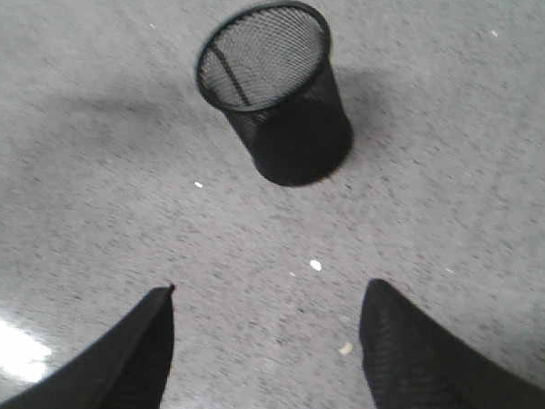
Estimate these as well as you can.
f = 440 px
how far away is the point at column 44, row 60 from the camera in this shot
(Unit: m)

0.527 m

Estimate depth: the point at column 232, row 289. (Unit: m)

0.312 m

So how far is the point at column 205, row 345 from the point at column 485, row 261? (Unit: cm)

18.4 cm

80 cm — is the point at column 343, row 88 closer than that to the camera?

Yes

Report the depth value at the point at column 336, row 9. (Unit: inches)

16.3 in

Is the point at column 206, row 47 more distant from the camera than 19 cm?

Yes

